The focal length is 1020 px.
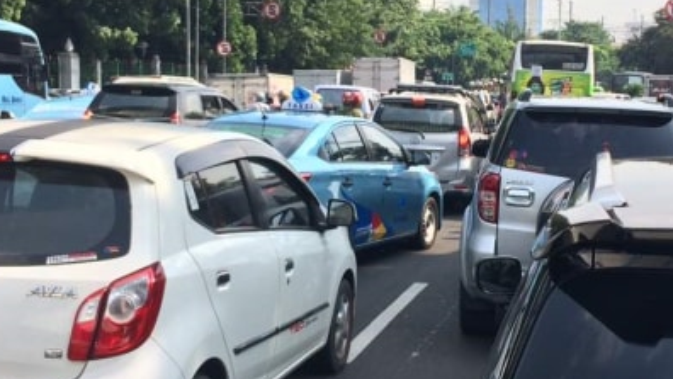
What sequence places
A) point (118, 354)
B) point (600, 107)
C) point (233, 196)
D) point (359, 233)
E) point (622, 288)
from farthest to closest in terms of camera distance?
1. point (359, 233)
2. point (600, 107)
3. point (233, 196)
4. point (118, 354)
5. point (622, 288)

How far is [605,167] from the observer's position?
10.6 ft

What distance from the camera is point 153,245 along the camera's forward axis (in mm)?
4195

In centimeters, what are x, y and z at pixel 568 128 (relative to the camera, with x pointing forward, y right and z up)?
(718, 165, 44)

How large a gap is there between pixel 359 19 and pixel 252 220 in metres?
53.1

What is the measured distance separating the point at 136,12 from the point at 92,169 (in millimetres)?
40772

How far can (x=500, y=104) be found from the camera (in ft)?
145

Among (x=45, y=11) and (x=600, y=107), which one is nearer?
(x=600, y=107)

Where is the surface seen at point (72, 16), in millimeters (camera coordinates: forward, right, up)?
(42209, -10730, 7040)

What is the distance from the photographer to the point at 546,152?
23.5 ft

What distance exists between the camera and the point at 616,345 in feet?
6.93

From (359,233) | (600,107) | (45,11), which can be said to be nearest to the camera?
(600,107)

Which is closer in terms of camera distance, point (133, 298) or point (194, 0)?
point (133, 298)

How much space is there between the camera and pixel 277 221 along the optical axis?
5.66 meters

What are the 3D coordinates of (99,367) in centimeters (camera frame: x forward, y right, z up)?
(400, -92, -70)

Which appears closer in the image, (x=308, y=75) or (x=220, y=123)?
(x=220, y=123)

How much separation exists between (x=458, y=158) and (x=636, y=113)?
7.48m

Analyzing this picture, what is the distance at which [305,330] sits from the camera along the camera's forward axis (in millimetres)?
5841

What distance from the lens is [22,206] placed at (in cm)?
428

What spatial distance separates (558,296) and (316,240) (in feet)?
13.2

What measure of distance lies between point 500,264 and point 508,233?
308 cm

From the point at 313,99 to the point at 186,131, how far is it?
1444 centimetres

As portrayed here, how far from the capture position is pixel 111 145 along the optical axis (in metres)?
4.50
